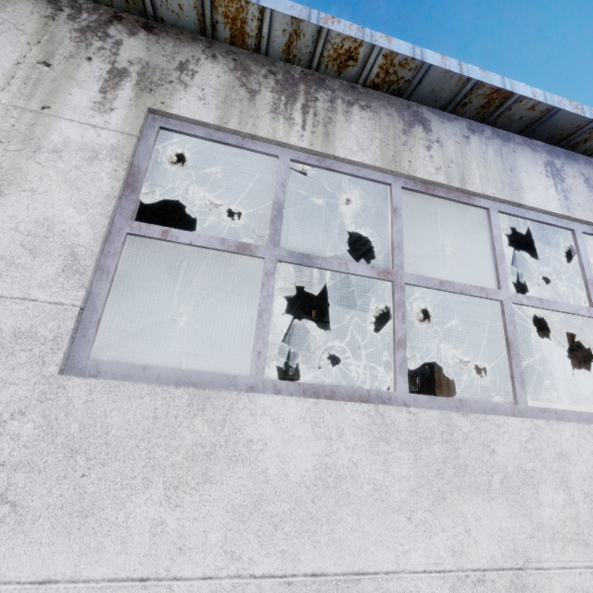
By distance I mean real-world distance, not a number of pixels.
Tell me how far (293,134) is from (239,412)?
2.34 metres

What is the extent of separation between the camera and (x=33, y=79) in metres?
2.23

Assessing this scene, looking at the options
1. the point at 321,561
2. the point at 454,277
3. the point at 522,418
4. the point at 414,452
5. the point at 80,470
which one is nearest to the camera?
the point at 80,470

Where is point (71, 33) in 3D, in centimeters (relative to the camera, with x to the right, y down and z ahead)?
(-184, -215, 243)

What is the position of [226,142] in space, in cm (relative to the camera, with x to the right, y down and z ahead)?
(-60, -132, 254)

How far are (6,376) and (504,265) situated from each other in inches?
153

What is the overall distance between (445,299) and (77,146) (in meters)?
11.0

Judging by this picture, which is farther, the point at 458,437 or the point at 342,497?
the point at 458,437

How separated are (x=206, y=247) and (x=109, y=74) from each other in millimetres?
1659

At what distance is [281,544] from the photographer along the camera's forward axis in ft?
5.64

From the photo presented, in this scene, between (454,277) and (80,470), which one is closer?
(80,470)

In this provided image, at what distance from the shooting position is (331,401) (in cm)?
203

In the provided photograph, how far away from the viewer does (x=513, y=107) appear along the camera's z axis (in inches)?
122

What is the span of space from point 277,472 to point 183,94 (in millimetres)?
2985

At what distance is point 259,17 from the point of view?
2545 millimetres

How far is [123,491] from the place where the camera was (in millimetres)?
1625

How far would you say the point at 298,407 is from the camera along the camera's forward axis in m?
1.97

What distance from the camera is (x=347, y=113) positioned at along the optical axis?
2.89 metres

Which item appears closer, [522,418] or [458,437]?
[458,437]

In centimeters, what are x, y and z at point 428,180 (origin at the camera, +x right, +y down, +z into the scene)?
(128, -113, 288)

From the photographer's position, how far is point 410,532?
1898 millimetres

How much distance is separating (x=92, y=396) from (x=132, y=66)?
8.57ft

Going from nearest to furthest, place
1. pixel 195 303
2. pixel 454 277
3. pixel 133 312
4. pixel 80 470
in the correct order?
pixel 80 470
pixel 133 312
pixel 454 277
pixel 195 303
